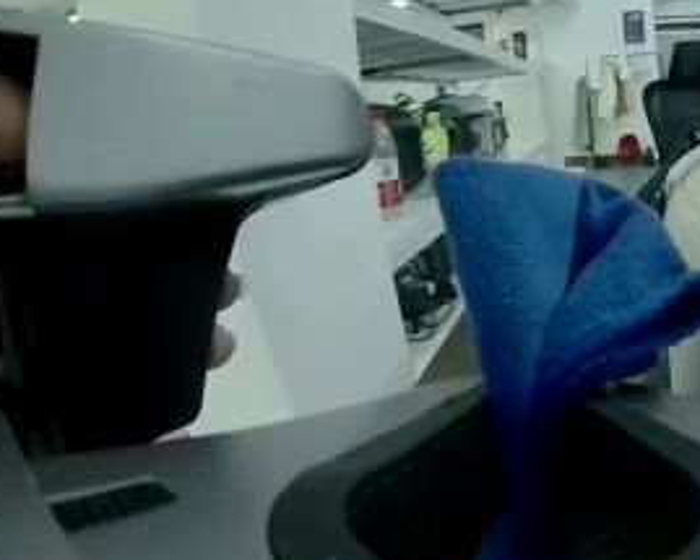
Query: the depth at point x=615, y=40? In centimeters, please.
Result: 360.9
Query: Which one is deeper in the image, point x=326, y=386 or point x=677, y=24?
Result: point x=677, y=24
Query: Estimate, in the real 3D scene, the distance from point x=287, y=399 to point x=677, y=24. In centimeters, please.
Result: 607.8
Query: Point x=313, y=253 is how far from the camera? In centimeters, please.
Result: 41.4
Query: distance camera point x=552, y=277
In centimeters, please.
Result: 8.6
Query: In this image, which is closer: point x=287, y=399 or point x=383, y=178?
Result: point x=287, y=399
